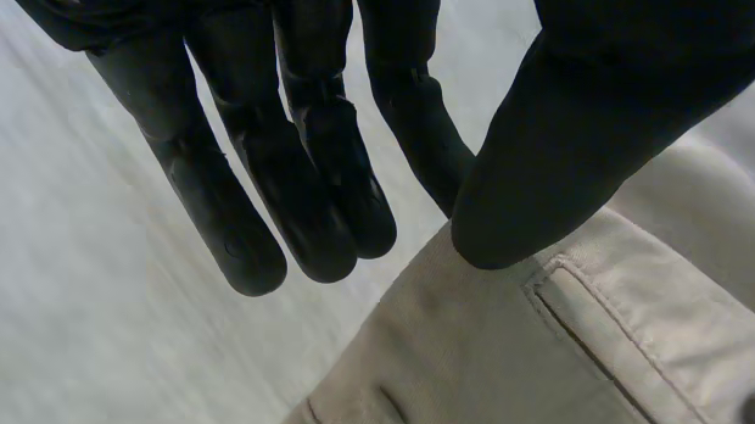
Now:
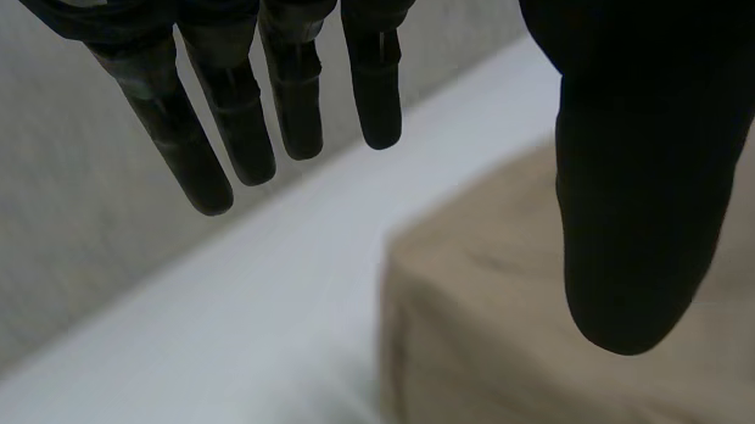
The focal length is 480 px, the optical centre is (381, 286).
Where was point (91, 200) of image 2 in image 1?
out of view
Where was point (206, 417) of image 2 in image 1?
out of view
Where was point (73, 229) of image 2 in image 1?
out of view
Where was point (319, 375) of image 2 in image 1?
out of view
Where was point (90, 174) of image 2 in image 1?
out of view
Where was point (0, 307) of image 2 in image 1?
out of view
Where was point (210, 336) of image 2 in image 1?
out of view
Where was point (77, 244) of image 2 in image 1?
out of view
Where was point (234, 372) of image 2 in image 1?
out of view
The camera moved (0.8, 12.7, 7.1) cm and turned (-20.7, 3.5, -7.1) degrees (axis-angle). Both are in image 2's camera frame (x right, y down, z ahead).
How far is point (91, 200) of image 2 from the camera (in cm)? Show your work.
Same point in image 1: out of view, so can't triangulate
Depth ≈ 60.7 cm
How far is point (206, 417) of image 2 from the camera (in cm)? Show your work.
Same point in image 1: out of view, so can't triangulate
Depth ≈ 39.1 cm
